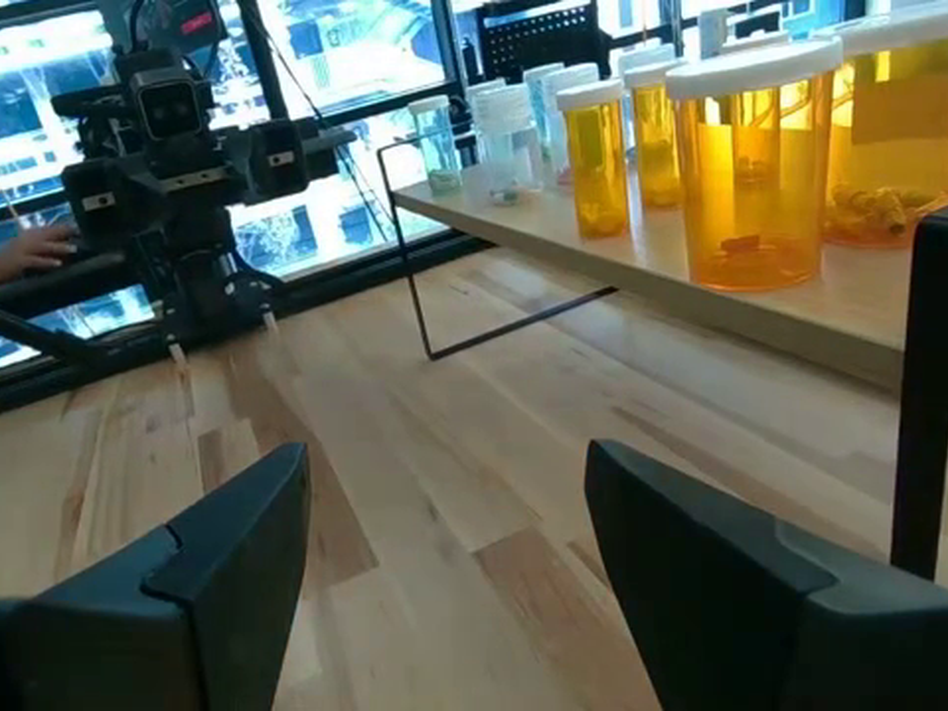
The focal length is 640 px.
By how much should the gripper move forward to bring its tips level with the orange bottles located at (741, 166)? Still 9.6 cm.
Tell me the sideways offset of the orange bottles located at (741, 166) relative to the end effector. Estimate: 8.9 cm to the right.
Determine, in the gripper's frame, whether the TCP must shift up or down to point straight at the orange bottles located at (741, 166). You'd move up.
